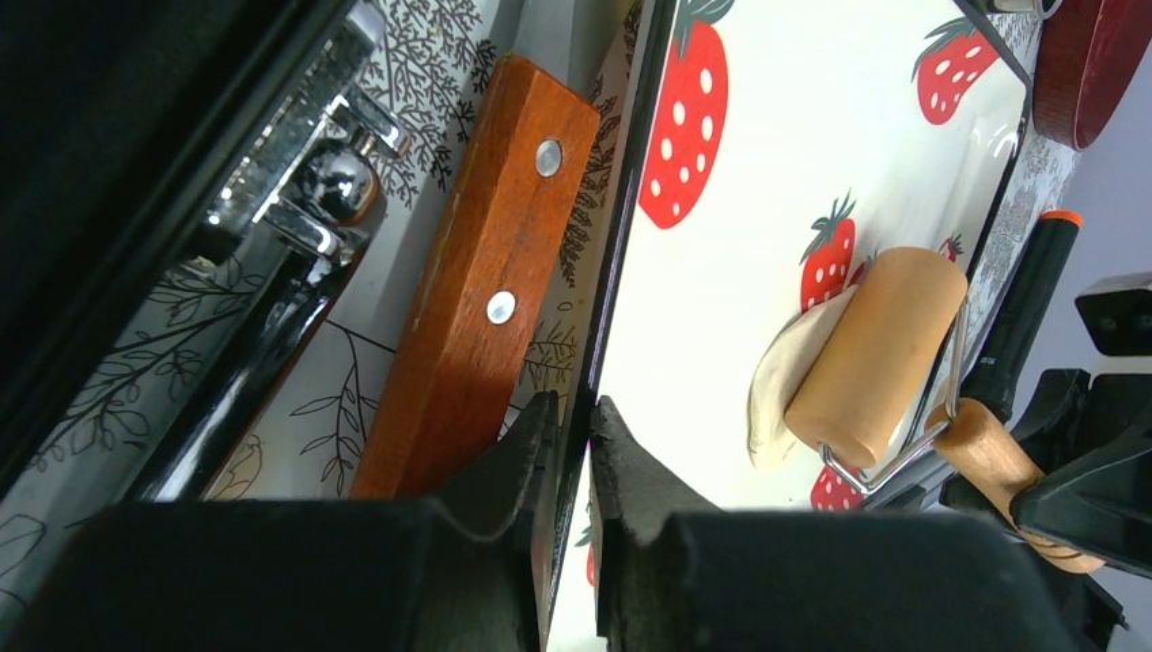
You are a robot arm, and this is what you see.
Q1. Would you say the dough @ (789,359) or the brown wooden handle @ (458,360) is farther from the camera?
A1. the dough

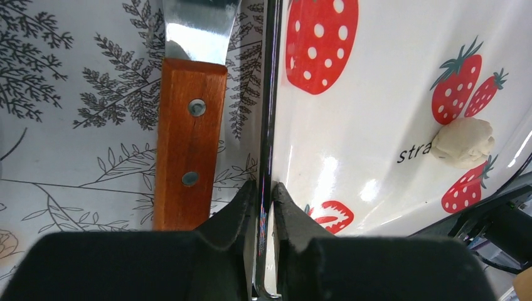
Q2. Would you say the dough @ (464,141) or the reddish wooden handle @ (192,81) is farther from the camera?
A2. the dough

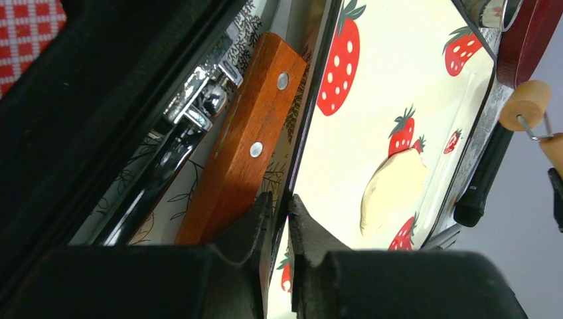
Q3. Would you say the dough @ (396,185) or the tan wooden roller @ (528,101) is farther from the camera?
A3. the tan wooden roller

